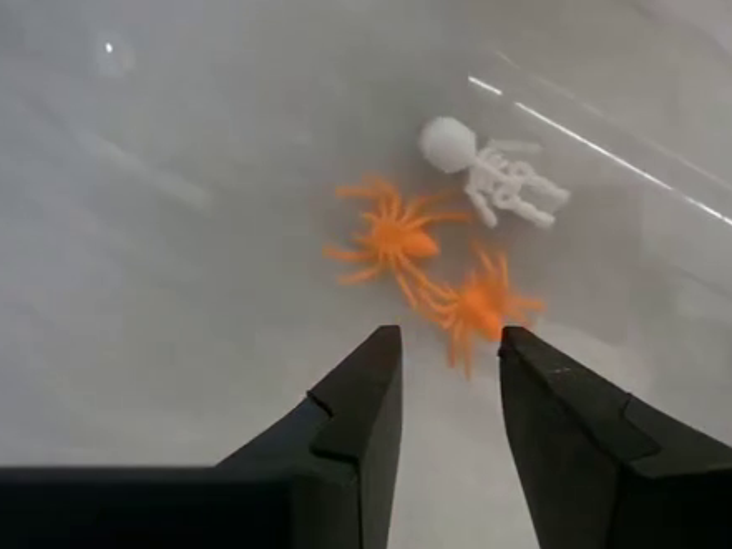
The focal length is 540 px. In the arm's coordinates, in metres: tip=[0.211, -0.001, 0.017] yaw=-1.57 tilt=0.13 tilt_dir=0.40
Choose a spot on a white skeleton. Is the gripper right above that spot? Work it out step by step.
White skeleton: at (498, 178)
Going straight down, the gripper lands at: (460, 316)
Offset right in the picture ≈ 0.008 m
Offset up in the picture ≈ 0.034 m
Picture right, in the arm's axes = (cos(yaw), sin(yaw)) = (cos(-1.57), sin(-1.57)) = (0.001, -1.000)
Picture up, in the arm's axes = (-sin(yaw), cos(yaw)) = (1.000, 0.001)
Move = offset right × picture right + offset up × picture up = 0.008 × (0.001, -1.000) + 0.034 × (1.000, 0.001) = (0.034, -0.008) m
New position = tip + move = (0.211, -0.001) + (0.034, -0.008) = (0.245, -0.009) m
Distance to move = √(0.034² + (-0.008)²) = 0.035 m
Lined up (within 0.02 m)? 0.035 ≥ 0.02, so no
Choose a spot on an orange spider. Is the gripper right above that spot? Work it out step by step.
Orange spider: at (399, 241)
Going straight down, the gripper lands at: (460, 316)
Offset right in the picture ≈ -0.015 m
Offset up in the picture ≈ 0.019 m
Picture right, in the arm's axes = (cos(yaw), sin(yaw)) = (cos(-1.57), sin(-1.57)) = (0.001, -1.000)
Picture up, in the arm's axes = (-sin(yaw), cos(yaw)) = (1.000, 0.001)
Move = offset right × picture right + offset up × picture up = -0.015 × (0.001, -1.000) + 0.019 × (1.000, 0.001) = (0.019, 0.015) m
New position = tip + move = (0.211, -0.001) + (0.019, 0.015) = (0.230, 0.014) m
Distance to move = √(0.019² + 0.015²) = 0.024 m
Lined up (within 0.02 m)? 0.024 ≥ 0.02, so no
